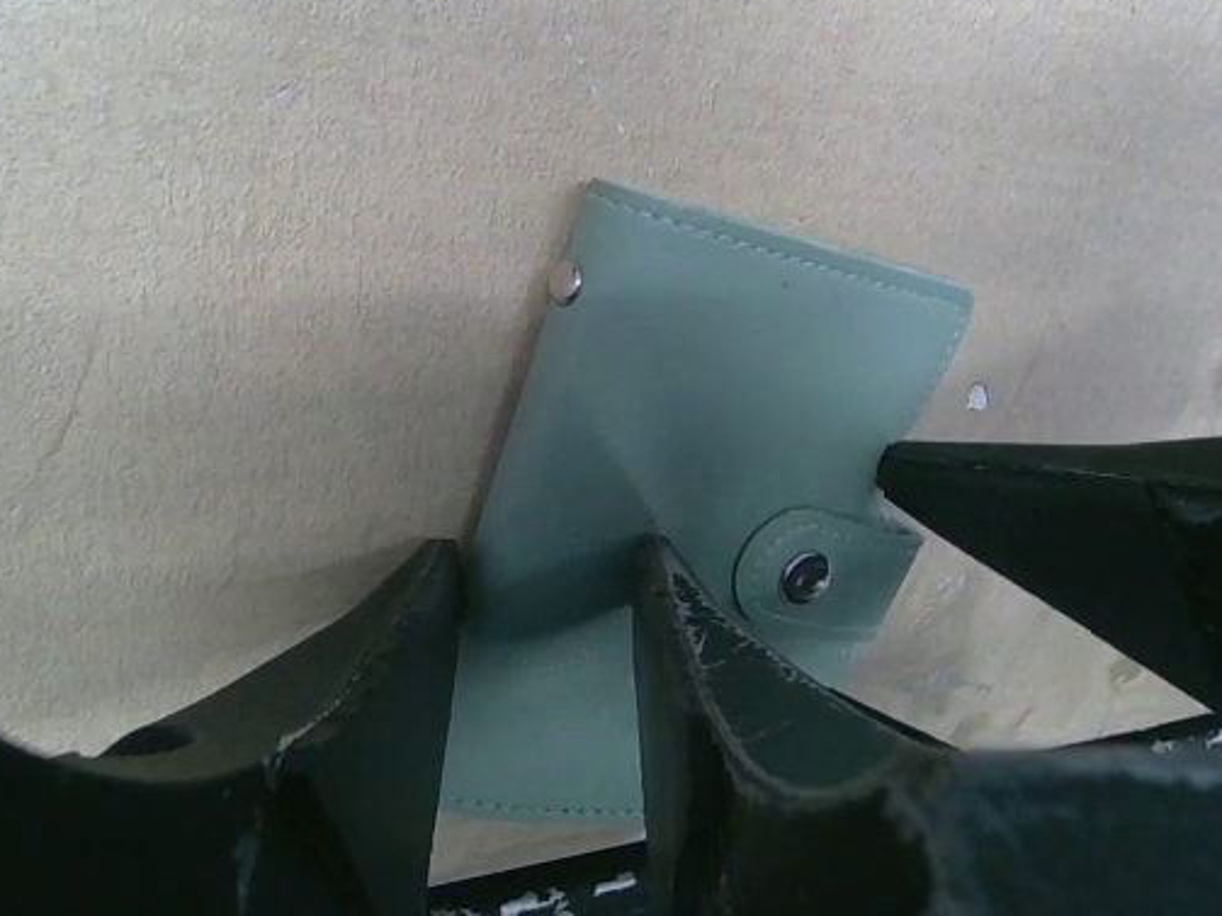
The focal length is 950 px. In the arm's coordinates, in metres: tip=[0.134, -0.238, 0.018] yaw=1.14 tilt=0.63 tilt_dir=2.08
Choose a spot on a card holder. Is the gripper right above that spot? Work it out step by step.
Card holder: at (756, 368)
Where the gripper would land: (545, 558)
Error right in the picture: about 0.034 m
Error up in the picture: about 0.029 m
Picture right, in the arm's axes = (cos(yaw), sin(yaw)) = (cos(1.14), sin(1.14)) = (0.418, 0.909)
Picture up, in the arm's axes = (-sin(yaw), cos(yaw)) = (-0.909, 0.418)
Move = error right * picture right + error up * picture up = 0.034 * (0.418, 0.909) + 0.029 * (-0.909, 0.418) = (-0.012, 0.043) m
Goal = tip + move = (0.134, -0.238) + (-0.012, 0.043) = (0.122, -0.195) m
Length of the move = sqrt((-0.012)^2 + 0.043^2) = 0.045 m
Lined up (within 0.02 m)? 0.045 >= 0.02, so no
